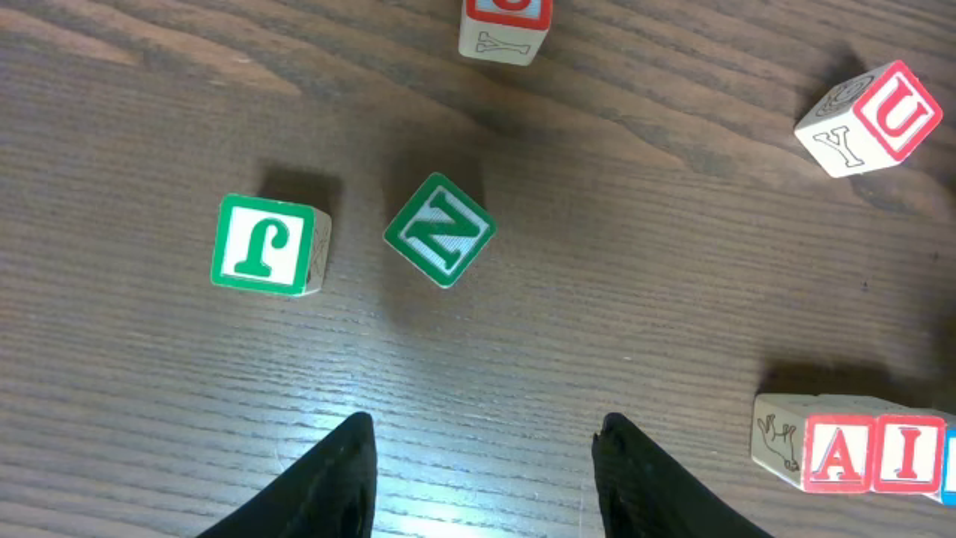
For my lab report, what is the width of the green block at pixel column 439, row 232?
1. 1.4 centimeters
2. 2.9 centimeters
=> 2.
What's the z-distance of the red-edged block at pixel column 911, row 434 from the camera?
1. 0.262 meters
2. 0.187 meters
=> 2.
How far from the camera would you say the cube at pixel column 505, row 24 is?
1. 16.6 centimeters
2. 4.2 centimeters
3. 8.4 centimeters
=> 1.
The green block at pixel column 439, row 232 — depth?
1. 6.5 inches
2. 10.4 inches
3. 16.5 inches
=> 1.
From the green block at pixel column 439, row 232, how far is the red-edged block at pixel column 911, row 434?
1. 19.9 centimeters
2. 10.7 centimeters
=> 1.
